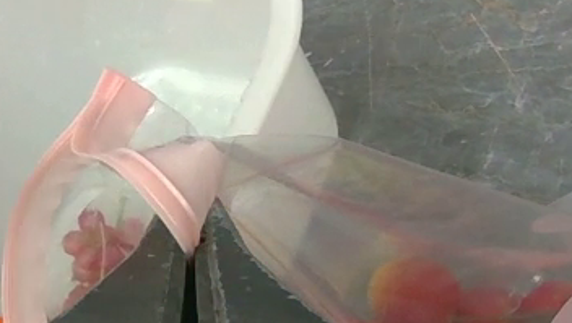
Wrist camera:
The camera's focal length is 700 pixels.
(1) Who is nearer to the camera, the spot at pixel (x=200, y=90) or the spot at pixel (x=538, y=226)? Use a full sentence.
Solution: In the comparison between the spot at pixel (x=200, y=90) and the spot at pixel (x=538, y=226), the closer to the camera is the spot at pixel (x=538, y=226).
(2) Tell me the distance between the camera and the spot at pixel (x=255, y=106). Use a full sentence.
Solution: The camera depth at the spot at pixel (x=255, y=106) is 13.1 inches.
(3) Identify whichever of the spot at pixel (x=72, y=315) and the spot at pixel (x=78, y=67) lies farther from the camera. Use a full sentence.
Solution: Looking at the spot at pixel (x=72, y=315) and the spot at pixel (x=78, y=67), the one further back is the spot at pixel (x=78, y=67).
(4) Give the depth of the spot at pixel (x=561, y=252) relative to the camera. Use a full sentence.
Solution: The camera is separated from the spot at pixel (x=561, y=252) by 15.6 inches.
